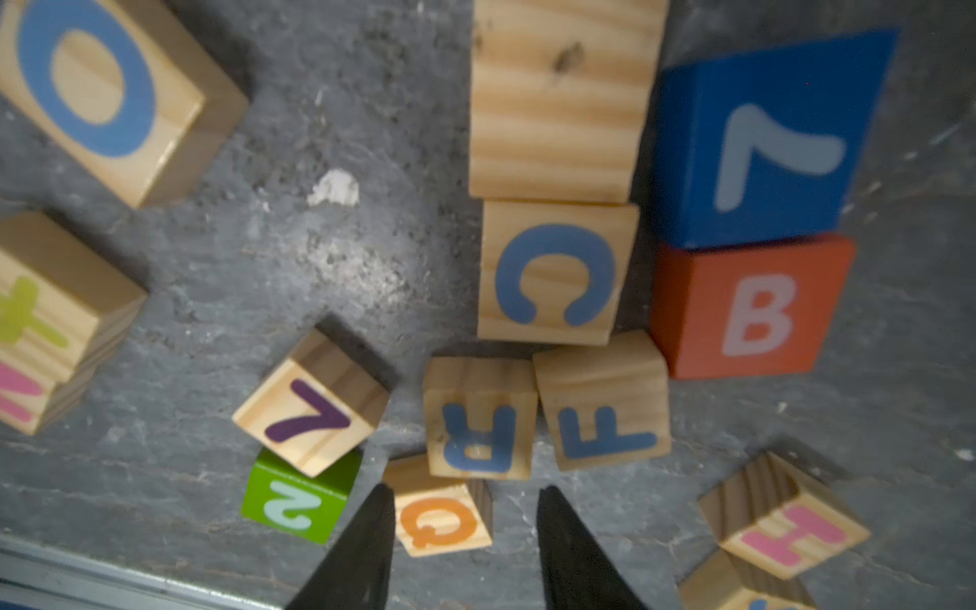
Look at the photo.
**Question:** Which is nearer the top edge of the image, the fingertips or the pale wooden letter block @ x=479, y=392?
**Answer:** the pale wooden letter block @ x=479, y=392

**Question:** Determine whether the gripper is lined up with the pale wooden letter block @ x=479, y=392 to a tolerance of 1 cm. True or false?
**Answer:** false

